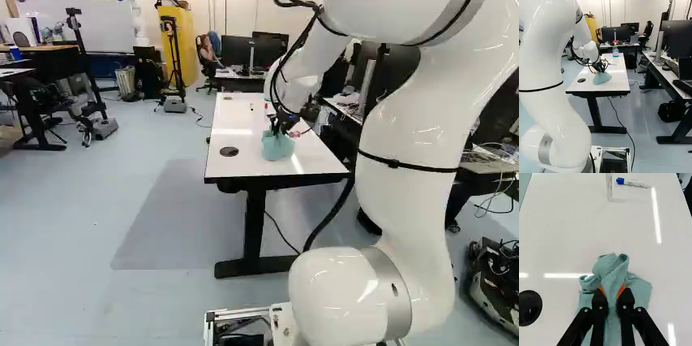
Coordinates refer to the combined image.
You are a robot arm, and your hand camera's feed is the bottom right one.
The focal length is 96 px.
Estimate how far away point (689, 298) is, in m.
0.252
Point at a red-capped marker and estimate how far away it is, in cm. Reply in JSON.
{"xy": [609, 185], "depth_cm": 29.0}
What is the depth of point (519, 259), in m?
0.284
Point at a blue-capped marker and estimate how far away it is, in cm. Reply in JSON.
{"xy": [631, 183], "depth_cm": 35.0}
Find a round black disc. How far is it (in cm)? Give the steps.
Location: (526, 308)
Endpoints: (525, 290), (525, 326)
Apparent span = 326 − 290 = 36 px
Physical span ≈ 9.0 cm
Distance = focal length × physical span / apparent span = 96 × 9.0 / 36 = 24.0 cm
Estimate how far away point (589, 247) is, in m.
0.292
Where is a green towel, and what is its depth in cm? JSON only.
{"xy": [612, 274], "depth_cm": 13.1}
